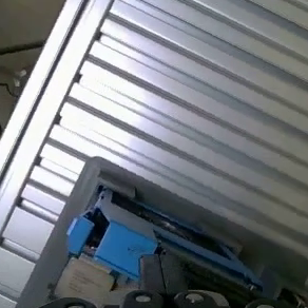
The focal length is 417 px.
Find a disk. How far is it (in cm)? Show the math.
Location: (128, 245)
Opposite edges: (115, 271), (135, 231)
Size in the image = √((135 - 115)² + (271 - 231)²) = 45 px
True size ≈ 2.2 cm
Distance from the camera = focal length × true size / size in the image = 417 × 2.2 / 45 = 20.4 cm
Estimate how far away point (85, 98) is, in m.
0.361
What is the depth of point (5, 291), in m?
0.371
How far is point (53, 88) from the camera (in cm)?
36.2
